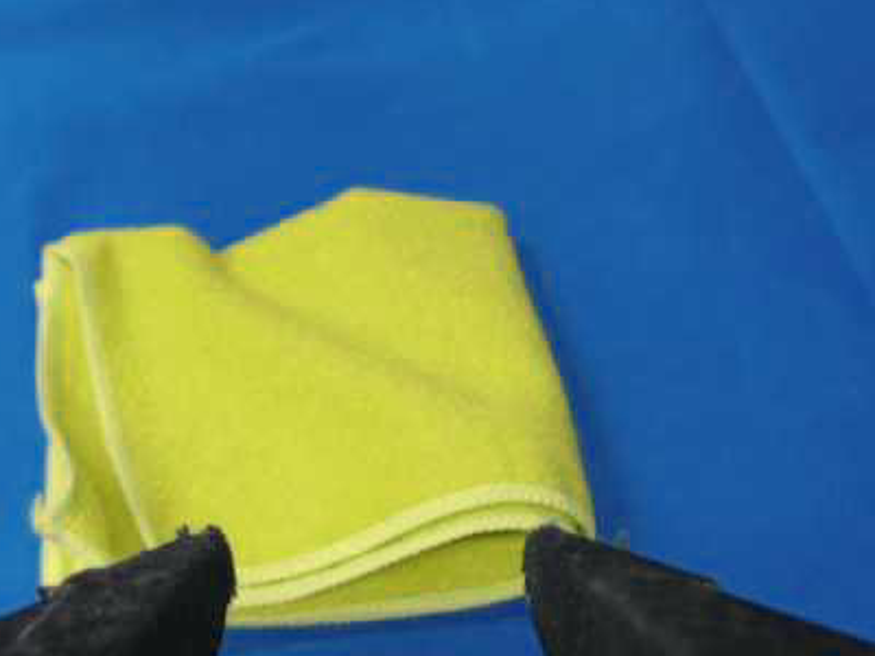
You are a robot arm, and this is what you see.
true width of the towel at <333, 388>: 14.3 cm.
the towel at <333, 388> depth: 39.6 cm.
